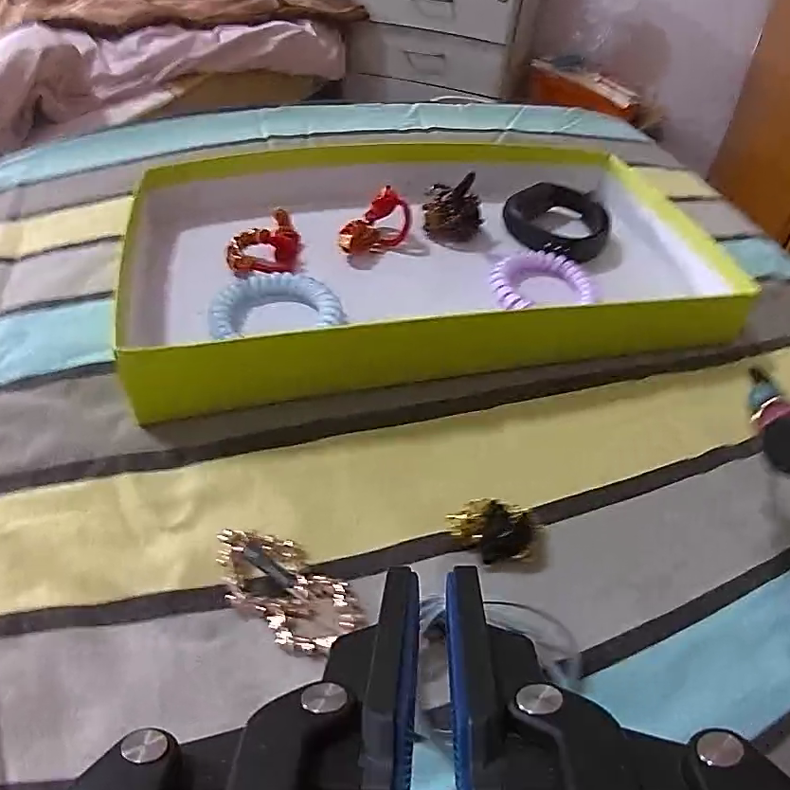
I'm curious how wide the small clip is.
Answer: The small clip: about 3 centimeters.
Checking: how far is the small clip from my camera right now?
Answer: I'd say 17 centimeters.
